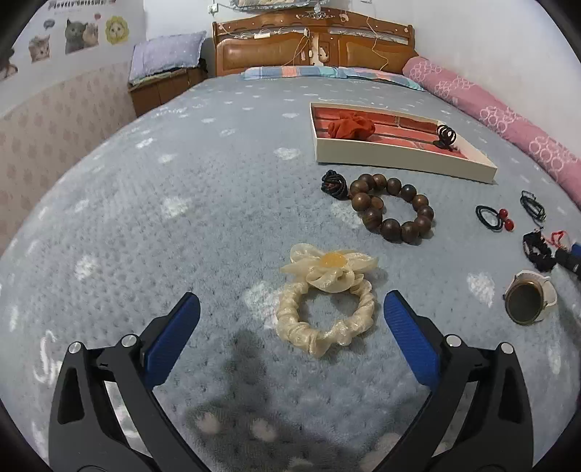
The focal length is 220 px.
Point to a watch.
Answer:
(527, 301)

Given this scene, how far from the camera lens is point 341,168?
0.930 ft

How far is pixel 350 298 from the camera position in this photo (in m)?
0.152

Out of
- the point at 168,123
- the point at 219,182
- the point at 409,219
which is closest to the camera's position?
the point at 409,219

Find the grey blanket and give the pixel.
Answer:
(182,218)

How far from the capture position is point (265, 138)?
364mm

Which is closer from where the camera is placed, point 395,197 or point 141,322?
point 141,322

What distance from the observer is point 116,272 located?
15.8 centimetres

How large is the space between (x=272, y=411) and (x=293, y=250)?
115 mm

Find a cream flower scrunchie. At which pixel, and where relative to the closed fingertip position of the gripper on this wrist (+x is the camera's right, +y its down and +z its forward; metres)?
(327,301), offset (0.026, 0.015, 0.021)

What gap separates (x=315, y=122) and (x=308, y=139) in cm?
9.6

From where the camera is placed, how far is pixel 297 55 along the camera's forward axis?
1393 mm

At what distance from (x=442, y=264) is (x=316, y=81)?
1195 mm

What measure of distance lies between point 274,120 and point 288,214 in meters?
0.320

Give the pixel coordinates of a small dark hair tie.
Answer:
[333,183]

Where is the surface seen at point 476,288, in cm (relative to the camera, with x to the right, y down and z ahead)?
(16.7, 5.1, 14.5)

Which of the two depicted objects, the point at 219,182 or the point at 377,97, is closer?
the point at 219,182

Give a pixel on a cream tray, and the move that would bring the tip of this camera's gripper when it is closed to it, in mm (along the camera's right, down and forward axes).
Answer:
(399,162), offset (153, -132, 147)

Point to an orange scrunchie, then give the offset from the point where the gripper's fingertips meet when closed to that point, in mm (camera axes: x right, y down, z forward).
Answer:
[350,127], offset (91, -190, 173)

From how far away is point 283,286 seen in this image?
6.31 inches

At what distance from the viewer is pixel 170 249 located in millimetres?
182

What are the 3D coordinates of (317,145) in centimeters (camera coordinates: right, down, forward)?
(3.4, -11.1, 27.3)

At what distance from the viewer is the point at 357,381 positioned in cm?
10.6
